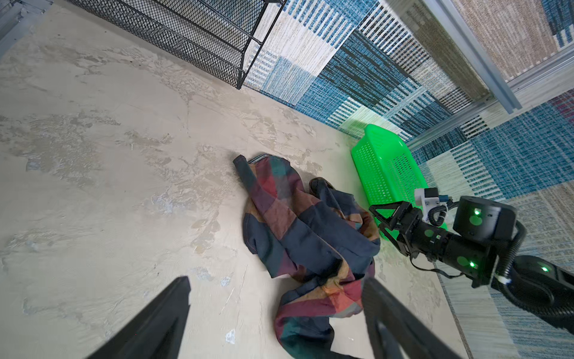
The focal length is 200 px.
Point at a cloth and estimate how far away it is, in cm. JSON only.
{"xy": [311, 236], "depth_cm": 34.9}
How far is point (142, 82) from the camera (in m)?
0.400
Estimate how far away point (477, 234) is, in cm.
32.7
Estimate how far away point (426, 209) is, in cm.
43.6
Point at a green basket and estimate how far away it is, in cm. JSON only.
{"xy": [385, 183], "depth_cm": 58.3}
